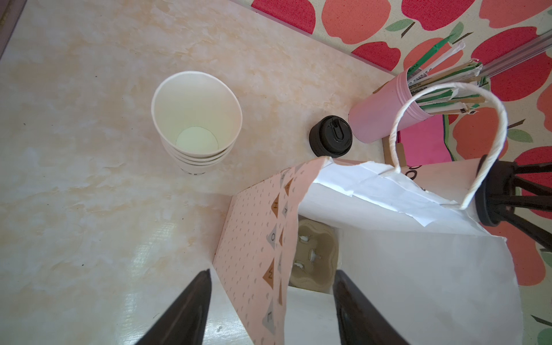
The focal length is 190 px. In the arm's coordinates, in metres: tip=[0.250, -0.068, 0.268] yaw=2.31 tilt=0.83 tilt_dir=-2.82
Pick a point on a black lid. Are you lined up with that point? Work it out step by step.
Black lid: pixel (330, 138)
Spot straight below the gripper: (210, 242)
Gap right in the image ~ 0.217 m
Gap up in the image ~ 0.188 m
Image right, in the arm's axes = (cos(yaw), sin(yaw)) = (cos(2.31), sin(2.31)) = (-0.674, 0.739)
Image up, in the arm's axes = (-sin(yaw), cos(yaw)) = (-0.739, -0.674)
Move = gap right * image right + gap up * image up = 0.217 * (-0.674, 0.739) + 0.188 * (-0.739, -0.674) = (-0.285, 0.034) m
New position = tip + move = (0.250, -0.068) + (-0.285, 0.034) = (-0.035, -0.034) m
Length of the move = sqrt((-0.285)**2 + 0.034**2) = 0.287 m
Lined up (within 0.02 m)? 0.287 >= 0.02, so no
